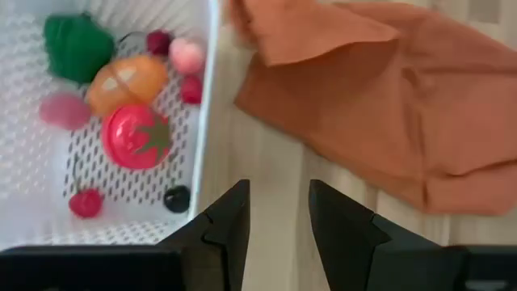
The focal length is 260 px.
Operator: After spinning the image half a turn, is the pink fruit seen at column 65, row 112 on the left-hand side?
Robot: no
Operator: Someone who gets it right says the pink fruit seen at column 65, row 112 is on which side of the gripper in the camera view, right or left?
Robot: left
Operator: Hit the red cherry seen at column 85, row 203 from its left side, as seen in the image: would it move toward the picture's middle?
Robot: yes
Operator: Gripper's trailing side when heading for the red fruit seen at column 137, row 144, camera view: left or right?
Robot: right
